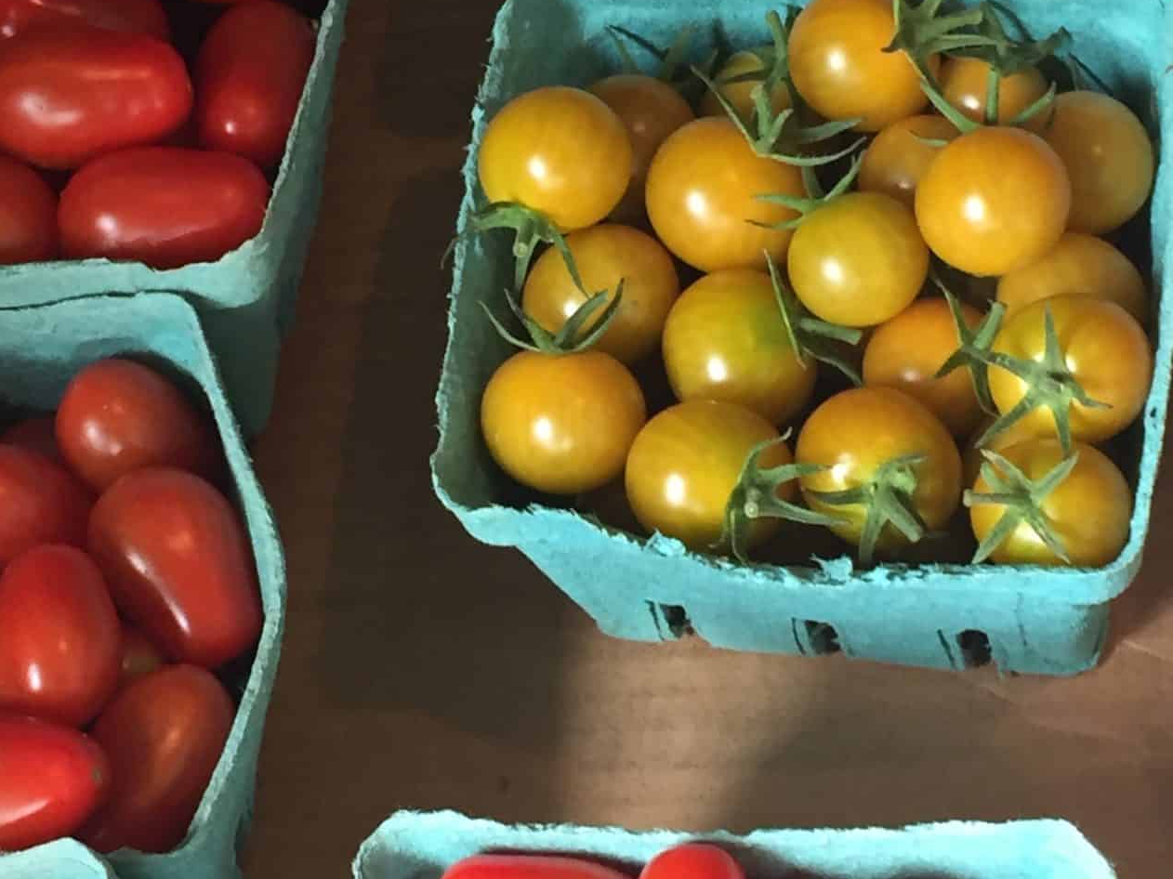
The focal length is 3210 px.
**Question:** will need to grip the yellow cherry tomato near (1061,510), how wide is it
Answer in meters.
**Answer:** I'd say 0.028 meters.

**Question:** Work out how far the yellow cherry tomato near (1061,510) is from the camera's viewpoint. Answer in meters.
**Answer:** The depth is 0.563 meters.

